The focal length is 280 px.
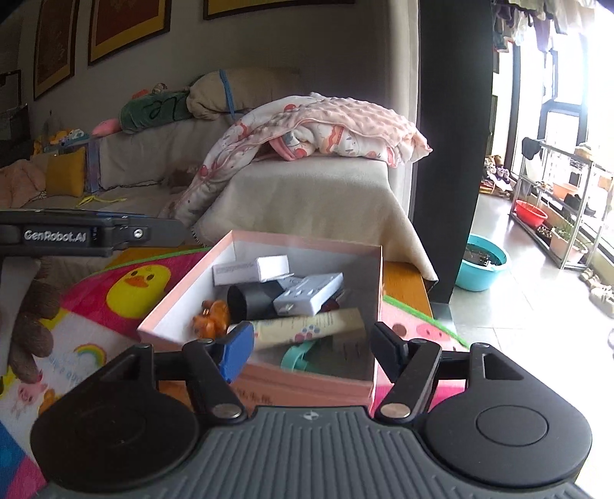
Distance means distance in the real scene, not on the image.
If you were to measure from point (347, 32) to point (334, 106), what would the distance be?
0.85m

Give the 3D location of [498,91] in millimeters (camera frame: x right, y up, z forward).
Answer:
(2283, 2025, 2459)

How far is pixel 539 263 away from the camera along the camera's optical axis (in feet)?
4.78

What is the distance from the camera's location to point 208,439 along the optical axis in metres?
0.05

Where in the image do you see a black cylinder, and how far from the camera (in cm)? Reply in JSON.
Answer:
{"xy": [250, 301], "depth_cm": 28.1}

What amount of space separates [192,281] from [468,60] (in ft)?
3.26

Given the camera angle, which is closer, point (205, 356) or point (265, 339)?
point (205, 356)

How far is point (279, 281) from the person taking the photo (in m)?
0.34

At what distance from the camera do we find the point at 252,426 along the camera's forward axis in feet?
0.17

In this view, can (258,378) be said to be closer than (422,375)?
No

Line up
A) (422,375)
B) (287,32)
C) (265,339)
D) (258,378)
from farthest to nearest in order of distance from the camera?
1. (287,32)
2. (265,339)
3. (258,378)
4. (422,375)

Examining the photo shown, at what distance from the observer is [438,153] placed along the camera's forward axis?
0.82 meters

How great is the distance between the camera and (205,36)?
0.98m

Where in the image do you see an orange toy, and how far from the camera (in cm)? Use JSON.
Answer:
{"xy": [211, 323], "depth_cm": 27.8}

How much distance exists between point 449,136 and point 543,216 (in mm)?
1918

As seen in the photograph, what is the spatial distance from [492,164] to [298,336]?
11.252ft

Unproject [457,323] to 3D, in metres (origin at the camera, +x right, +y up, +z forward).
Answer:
(0.611, -0.267, 1.058)

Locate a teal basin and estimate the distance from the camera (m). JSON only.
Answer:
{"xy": [481, 271], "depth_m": 1.113}

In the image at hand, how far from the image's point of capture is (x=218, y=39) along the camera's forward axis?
0.98 metres

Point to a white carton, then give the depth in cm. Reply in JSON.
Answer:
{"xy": [251, 269], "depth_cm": 30.7}

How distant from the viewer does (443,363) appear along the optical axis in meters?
0.08

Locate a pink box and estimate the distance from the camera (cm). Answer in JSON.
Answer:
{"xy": [307, 388], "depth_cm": 18.5}

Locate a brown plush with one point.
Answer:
[31,330]
